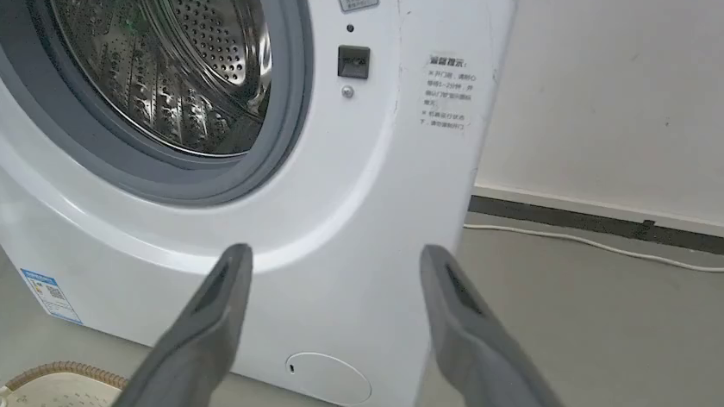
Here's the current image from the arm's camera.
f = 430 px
The z-distance from the camera to the spot at pixel x=577, y=250 is 879 mm.
The distance from the camera to the spot at pixel x=252, y=359 is 539 mm.
Of the spot at pixel x=447, y=109 and the spot at pixel x=658, y=85, the shallower in depth is the spot at pixel x=447, y=109.
